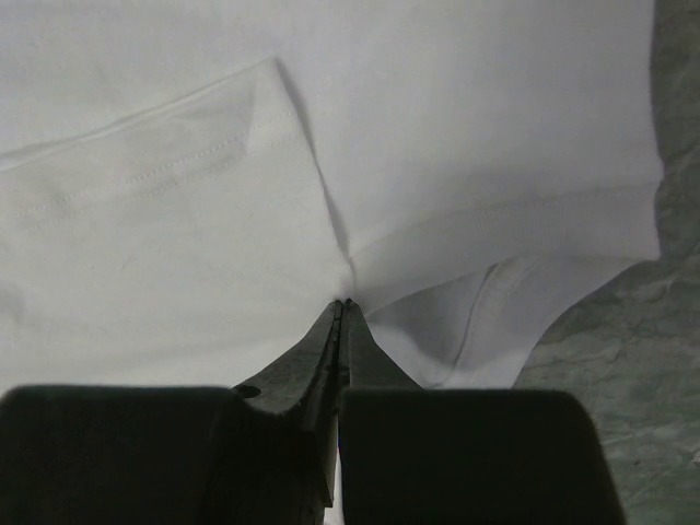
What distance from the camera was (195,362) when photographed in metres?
0.173

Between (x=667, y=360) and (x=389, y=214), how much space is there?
110mm

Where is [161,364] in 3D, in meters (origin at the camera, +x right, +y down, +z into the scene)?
(-0.081, 0.043, 0.175)

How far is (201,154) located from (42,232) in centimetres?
7.1

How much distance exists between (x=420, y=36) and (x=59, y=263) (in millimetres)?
147

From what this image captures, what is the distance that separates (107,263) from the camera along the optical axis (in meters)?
0.155

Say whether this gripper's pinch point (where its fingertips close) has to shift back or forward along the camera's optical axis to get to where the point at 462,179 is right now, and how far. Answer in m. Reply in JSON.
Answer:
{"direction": "back", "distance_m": 0.022}

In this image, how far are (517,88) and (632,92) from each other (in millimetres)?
29

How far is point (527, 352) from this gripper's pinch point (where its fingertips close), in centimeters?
6.7

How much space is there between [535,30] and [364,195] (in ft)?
0.207

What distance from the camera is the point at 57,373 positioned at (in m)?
0.181

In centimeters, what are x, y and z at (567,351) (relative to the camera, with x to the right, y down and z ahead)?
(7.4, 3.2, 15.1)

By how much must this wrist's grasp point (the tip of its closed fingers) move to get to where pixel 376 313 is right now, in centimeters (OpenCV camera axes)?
(1.2, 0.0, 0.2)

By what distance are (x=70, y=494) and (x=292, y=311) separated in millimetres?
126

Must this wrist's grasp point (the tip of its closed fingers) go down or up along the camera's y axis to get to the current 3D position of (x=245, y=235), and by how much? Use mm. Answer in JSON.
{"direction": "up", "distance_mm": 27}

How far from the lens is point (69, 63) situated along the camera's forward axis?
4.93 inches

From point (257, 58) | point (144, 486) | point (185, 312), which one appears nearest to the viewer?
point (144, 486)

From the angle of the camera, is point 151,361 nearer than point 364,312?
No

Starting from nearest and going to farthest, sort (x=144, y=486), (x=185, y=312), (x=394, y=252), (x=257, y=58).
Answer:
(x=144, y=486), (x=257, y=58), (x=394, y=252), (x=185, y=312)

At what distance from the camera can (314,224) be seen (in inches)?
5.47

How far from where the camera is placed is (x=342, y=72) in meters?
0.119

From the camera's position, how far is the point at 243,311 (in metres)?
0.157

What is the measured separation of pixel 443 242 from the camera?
0.445ft

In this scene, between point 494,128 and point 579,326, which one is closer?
point 494,128

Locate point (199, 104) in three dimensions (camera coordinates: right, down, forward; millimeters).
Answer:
(-47, -46, 126)

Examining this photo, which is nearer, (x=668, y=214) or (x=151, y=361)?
(x=668, y=214)

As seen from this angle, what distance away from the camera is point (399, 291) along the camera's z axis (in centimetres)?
14.5
